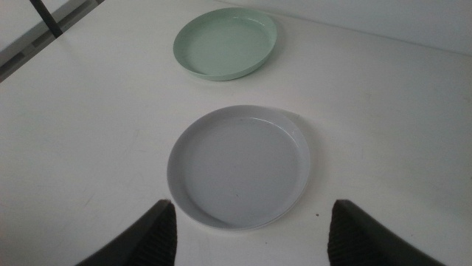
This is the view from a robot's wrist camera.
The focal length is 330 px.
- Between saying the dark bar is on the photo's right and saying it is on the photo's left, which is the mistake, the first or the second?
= the first
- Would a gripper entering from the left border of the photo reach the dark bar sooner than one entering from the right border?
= yes
